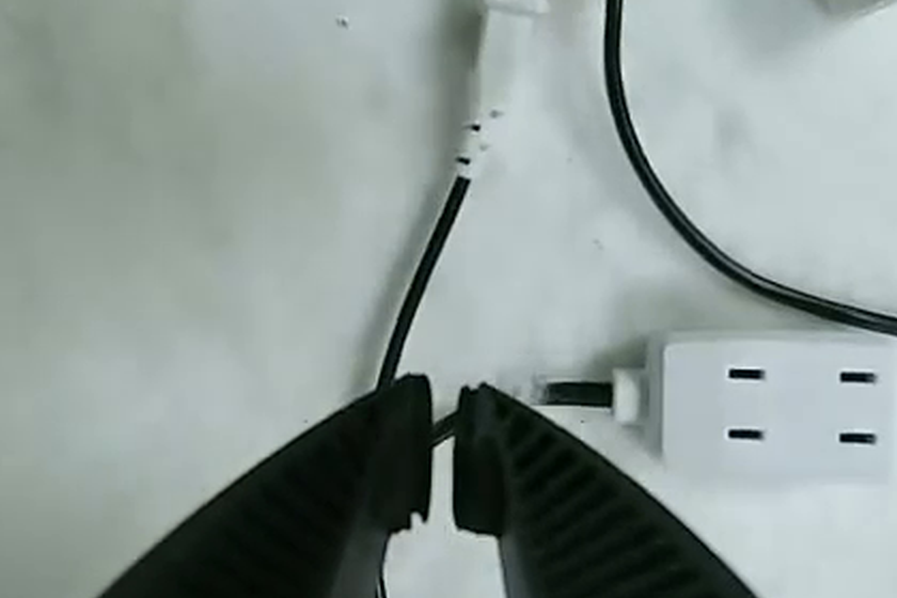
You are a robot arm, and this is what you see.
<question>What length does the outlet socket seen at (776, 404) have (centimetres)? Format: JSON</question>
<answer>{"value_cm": 5.4}</answer>
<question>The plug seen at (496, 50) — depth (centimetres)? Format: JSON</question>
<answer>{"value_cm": 19.2}</answer>
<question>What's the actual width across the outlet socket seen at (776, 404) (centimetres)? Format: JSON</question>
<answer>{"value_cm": 3.1}</answer>
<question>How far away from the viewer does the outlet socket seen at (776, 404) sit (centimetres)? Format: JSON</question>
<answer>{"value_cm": 19.1}</answer>
